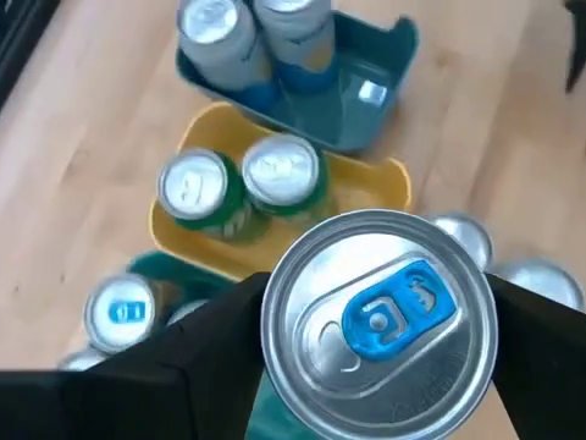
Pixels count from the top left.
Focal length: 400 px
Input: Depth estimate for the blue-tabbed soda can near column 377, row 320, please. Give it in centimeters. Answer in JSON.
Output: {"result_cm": 8.5}
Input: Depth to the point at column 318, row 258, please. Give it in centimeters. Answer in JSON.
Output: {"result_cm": 9.0}
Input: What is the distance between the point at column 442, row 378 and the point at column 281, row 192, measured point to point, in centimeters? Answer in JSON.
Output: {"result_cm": 22.4}
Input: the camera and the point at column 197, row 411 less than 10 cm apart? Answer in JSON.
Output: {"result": true}
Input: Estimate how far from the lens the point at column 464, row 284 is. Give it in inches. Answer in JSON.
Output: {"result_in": 3.3}
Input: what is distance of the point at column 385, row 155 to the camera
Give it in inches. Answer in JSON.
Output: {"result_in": 16.5}
